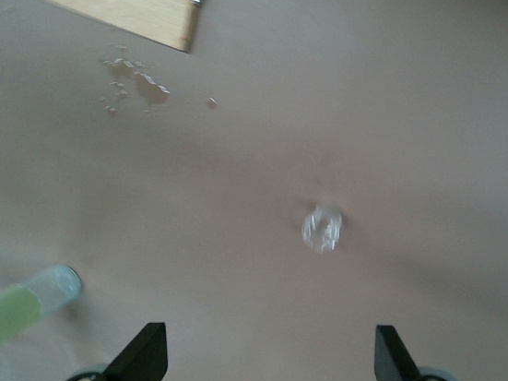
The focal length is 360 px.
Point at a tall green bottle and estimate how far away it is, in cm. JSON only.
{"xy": [38, 298], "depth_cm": 58.9}
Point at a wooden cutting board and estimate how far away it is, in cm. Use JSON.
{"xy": [121, 4], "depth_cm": 48.5}
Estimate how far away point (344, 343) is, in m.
0.567
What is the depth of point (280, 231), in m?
0.540
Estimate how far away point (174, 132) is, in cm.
53.8
